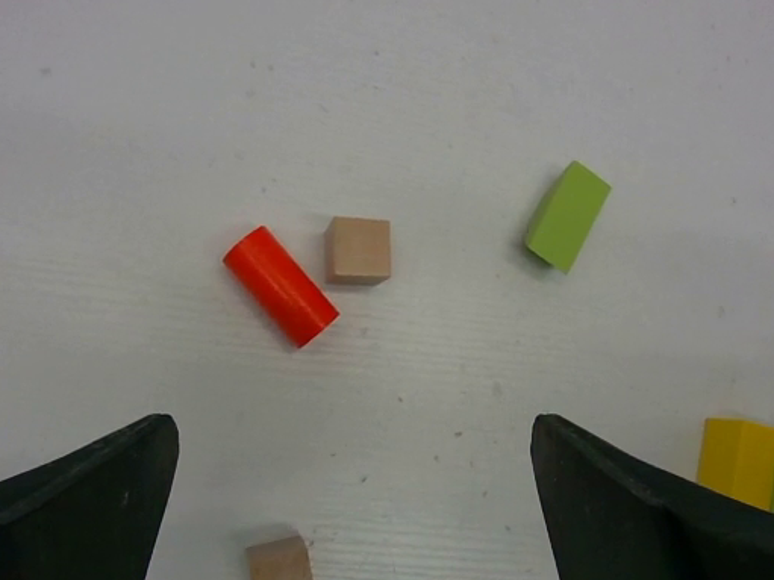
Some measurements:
To open up the sideways distance to the red-orange cylinder near [258, 259], should the arm shift right or left as seen by the wrist camera?
Answer: Right
Suppose I flip the picture like a mirror. Where does the lime green block near [561, 224] land relative to the red-orange cylinder near [258, 259]: right or left?
Answer: Left
Suppose an object were set at the exact midpoint of the lime green block near [561, 224] and the yellow block near [739, 449]. Would it show up left of the lime green block near [561, 224] in the image?
Answer: No
